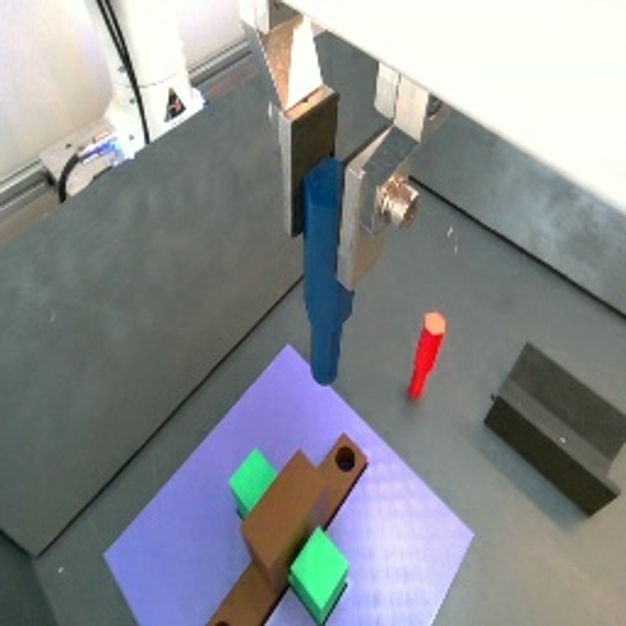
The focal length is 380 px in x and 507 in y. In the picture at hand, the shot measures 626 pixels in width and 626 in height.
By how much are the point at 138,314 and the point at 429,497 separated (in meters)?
0.34

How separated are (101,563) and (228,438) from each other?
15.7cm

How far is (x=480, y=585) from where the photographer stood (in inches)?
14.29

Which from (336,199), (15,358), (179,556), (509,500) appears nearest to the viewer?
(336,199)

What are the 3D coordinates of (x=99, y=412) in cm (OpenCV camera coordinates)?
(-22.0, 7.7, 40.6)

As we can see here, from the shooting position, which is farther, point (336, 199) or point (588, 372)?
point (588, 372)

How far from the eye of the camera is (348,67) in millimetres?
599

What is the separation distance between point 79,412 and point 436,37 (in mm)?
432

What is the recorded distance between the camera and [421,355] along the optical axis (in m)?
0.41

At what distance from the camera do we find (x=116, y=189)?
41.6 cm

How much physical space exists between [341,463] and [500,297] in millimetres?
312

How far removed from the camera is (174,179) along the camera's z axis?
0.45 m

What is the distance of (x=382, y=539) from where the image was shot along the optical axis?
33.3 cm

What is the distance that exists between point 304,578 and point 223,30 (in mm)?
913

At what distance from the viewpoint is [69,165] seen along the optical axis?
610 mm

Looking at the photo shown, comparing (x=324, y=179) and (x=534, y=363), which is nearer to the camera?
(x=324, y=179)

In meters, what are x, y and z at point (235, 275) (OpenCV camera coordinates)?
(-0.089, -0.039, 0.492)

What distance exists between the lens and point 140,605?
312 mm

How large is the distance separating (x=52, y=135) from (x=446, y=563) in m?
0.91

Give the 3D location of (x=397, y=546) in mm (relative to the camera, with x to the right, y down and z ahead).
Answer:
(80, 150, 330)

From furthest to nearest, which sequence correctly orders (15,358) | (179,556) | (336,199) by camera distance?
(15,358) → (179,556) → (336,199)

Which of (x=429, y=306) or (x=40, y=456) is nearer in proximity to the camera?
(x=40, y=456)

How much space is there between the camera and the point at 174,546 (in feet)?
1.09
